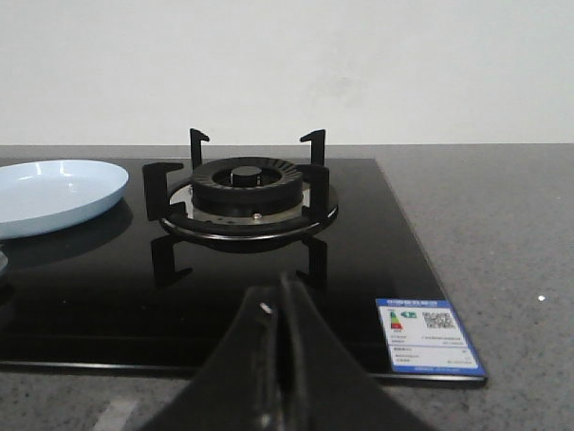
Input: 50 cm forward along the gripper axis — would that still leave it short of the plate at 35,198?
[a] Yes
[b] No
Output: b
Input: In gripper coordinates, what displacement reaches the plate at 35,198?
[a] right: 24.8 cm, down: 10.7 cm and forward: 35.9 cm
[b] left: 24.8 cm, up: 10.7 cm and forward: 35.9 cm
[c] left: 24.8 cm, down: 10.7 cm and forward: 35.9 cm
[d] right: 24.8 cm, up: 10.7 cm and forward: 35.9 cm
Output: c
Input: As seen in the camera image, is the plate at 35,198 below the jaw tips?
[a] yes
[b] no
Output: b
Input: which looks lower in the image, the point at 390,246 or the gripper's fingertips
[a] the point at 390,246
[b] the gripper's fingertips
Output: b
